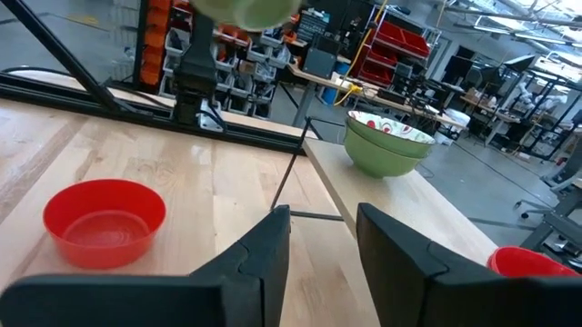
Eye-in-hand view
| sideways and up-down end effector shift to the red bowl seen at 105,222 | left: 9.8 inches / down: 5.6 inches |
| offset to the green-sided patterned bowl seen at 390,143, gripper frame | right: 3.9 inches / down: 1.5 inches / forward: 8.9 inches |
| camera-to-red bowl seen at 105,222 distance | 14.4 inches |
